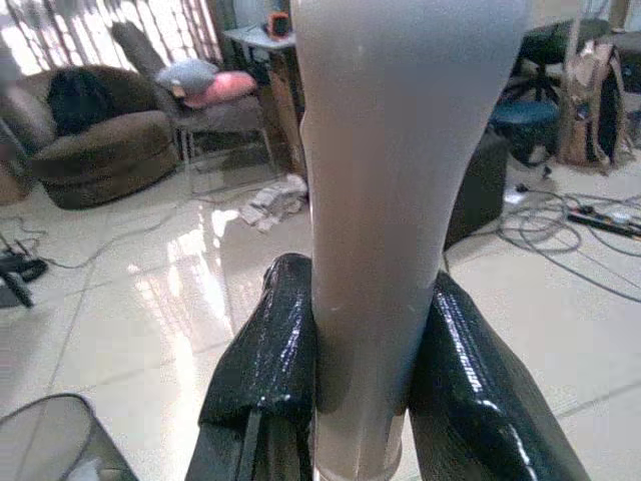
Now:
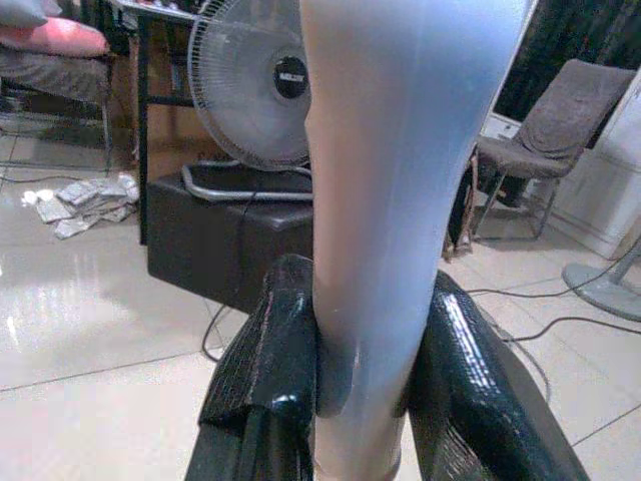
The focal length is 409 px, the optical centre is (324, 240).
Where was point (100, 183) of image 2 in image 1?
[277, 186]
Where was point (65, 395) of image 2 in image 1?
hidden
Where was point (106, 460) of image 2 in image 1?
hidden
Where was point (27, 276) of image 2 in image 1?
[253, 261]
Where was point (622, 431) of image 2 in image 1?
out of view
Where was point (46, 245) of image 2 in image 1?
[256, 239]
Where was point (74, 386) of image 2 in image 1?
hidden
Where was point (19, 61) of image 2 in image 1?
[204, 115]
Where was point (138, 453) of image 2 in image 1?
hidden
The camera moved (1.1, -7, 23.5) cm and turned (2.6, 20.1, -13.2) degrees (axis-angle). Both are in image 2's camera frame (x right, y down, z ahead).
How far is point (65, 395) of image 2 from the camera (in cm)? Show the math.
Match in image 1: hidden, so can't triangulate
Depth by eye ≈ 79.1 cm
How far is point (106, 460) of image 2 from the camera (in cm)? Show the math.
Match in image 1: hidden, so can't triangulate
Depth by eye ≈ 71.0 cm
